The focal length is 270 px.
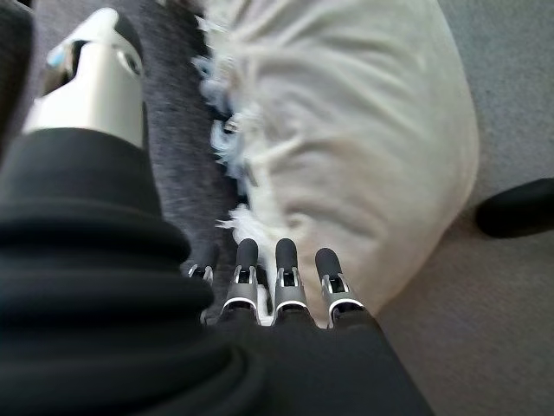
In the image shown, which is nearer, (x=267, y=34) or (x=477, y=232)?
(x=267, y=34)

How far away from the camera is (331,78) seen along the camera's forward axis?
0.200 metres

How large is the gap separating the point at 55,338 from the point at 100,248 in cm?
1.4

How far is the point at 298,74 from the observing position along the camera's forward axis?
0.664 feet

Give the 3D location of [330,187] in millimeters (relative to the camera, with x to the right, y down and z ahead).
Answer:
(53, -2, 194)

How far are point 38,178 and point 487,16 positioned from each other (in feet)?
1.909

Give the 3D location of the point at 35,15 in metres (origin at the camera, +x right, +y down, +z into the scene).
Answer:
(-0.281, -0.223, 0.364)

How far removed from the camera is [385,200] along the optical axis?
199 millimetres

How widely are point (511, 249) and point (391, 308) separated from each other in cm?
22.5

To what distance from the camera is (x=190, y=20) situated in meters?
0.288

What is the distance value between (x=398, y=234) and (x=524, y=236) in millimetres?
362

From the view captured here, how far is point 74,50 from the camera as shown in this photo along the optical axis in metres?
0.067

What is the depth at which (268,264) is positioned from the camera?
21.3 cm

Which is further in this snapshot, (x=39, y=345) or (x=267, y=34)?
(x=267, y=34)

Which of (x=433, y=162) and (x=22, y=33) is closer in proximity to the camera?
(x=433, y=162)

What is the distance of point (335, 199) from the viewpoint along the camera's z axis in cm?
19.3

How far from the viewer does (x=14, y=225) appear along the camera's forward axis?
0.142 feet

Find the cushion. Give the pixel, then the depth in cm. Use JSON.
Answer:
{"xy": [346, 147], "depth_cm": 19.5}
